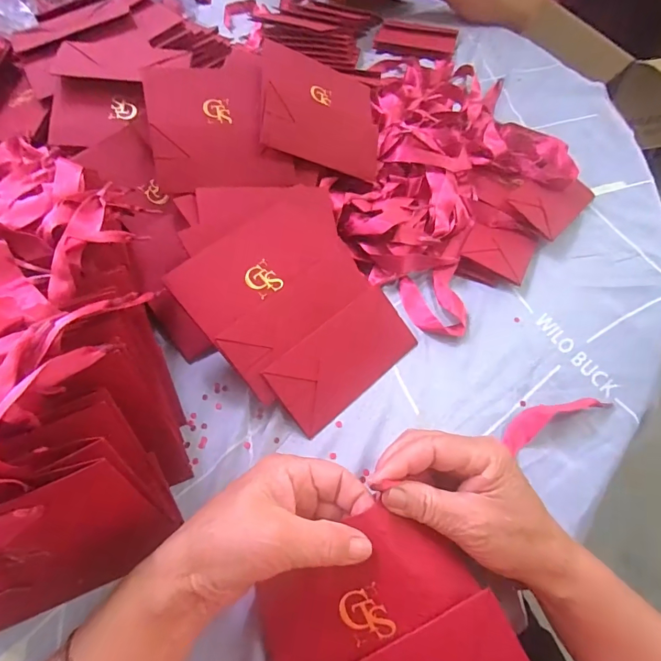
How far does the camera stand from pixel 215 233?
38.6 centimetres

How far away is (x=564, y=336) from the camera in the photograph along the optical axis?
408 mm

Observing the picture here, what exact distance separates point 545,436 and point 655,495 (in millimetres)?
1324

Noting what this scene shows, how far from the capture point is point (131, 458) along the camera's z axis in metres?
0.252

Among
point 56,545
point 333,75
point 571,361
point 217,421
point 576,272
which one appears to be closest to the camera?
point 56,545

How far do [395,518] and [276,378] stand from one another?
146 mm

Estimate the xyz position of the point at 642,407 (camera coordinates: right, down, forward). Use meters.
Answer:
(0.280, 0.069, 0.371)

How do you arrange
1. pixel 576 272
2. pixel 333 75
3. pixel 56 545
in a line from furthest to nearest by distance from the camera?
pixel 333 75 > pixel 576 272 > pixel 56 545

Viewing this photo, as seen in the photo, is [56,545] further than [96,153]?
No

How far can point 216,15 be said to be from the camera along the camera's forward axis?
2.827 ft

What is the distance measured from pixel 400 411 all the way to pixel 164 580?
21.6cm

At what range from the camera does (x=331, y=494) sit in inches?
9.77

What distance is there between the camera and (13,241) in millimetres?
295

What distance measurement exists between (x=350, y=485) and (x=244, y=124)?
1.261 ft

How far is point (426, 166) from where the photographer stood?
0.485 meters

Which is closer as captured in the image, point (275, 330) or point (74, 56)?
point (275, 330)

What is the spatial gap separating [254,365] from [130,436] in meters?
0.111

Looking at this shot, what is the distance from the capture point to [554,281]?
44.9 centimetres

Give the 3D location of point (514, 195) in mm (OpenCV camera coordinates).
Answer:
(216, -158, 484)

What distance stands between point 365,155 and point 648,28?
51.26 inches

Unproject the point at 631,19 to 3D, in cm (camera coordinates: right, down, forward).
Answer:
(88.8, -91.7, 121.9)

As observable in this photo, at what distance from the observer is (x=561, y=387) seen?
14.83 inches

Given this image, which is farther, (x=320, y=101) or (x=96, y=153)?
(x=320, y=101)
